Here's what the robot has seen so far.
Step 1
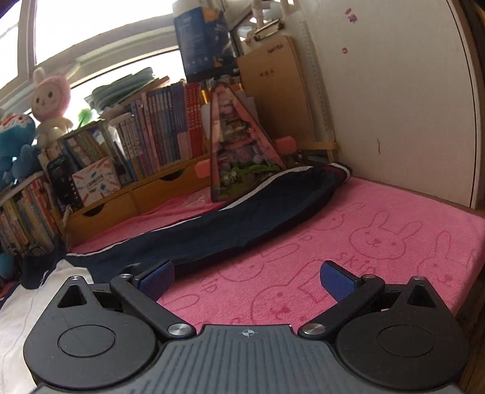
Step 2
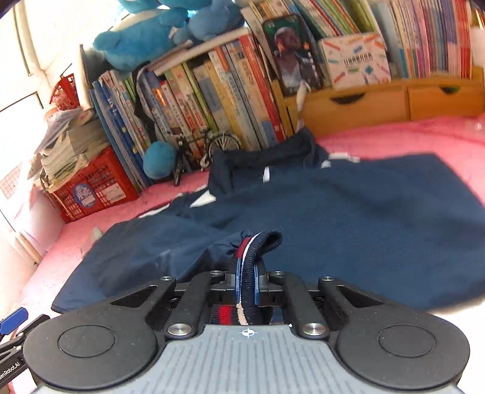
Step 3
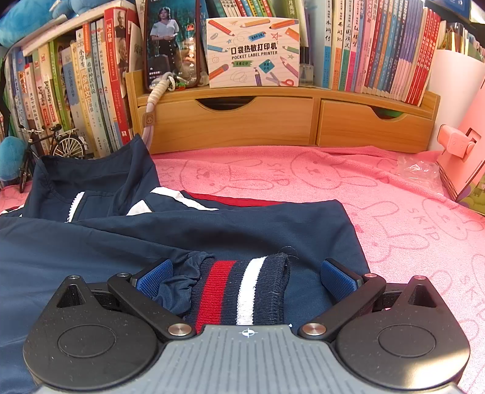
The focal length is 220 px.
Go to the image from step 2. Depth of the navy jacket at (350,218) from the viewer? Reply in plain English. Looking through the camera, the navy jacket at (350,218) is about 20.6 cm away.
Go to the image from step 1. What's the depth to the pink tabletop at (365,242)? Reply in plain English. Relative to the camera, the pink tabletop at (365,242) sits at a depth of 22.6 cm.
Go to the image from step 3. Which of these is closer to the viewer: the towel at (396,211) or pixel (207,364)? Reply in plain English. Looking at the towel at (396,211) and pixel (207,364), what sits nearer the lens is pixel (207,364).
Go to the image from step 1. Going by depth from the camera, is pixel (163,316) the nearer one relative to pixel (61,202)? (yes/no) Yes.
